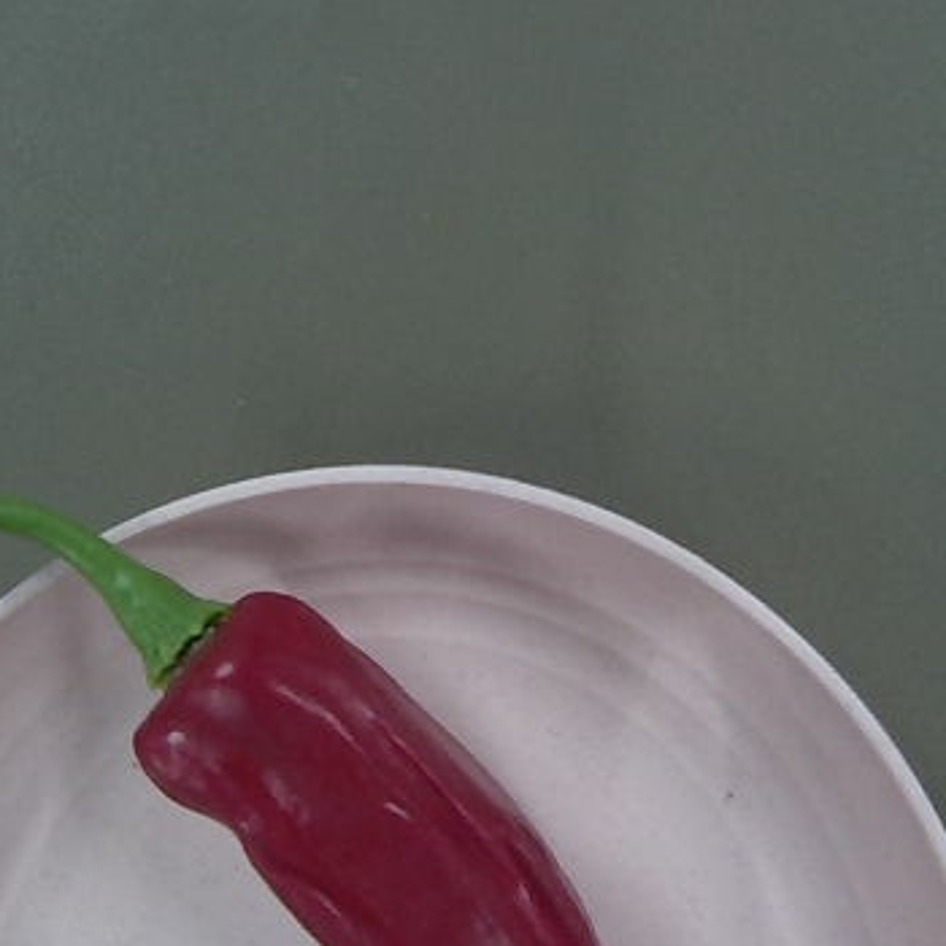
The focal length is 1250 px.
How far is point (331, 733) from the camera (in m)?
0.186
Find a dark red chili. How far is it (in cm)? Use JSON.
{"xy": [414, 904], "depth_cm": 18.7}
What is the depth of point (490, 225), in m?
0.247
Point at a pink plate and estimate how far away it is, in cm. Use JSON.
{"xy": [790, 931], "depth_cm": 21.6}
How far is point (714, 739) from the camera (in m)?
0.220
